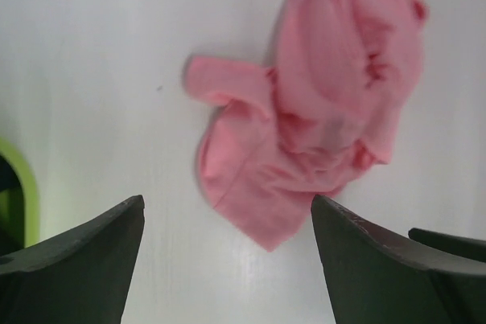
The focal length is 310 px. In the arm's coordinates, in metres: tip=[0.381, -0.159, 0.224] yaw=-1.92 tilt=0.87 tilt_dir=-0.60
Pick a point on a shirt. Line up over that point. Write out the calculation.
Shirt: at (317, 130)
Spot straight below the gripper: (177, 170)
Gap right in the picture ≈ 0.155 m
Gap up in the picture ≈ 0.044 m
Picture right, in the arm's axes = (cos(yaw), sin(yaw)) = (cos(-1.92), sin(-1.92)) = (-0.342, -0.940)
Picture up, in the arm's axes = (-sin(yaw), cos(yaw)) = (0.940, -0.342)
Move = gap right × picture right + gap up × picture up = 0.155 × (-0.342, -0.940) + 0.044 × (0.940, -0.342) = (-0.012, -0.161) m
New position = tip + move = (0.381, -0.159) + (-0.012, -0.161) = (0.369, -0.320) m
Distance to move = √((-0.012)² + (-0.161)²) = 0.161 m
Lined up already (within 0.02 m)? 0.161 ≥ 0.02, so no
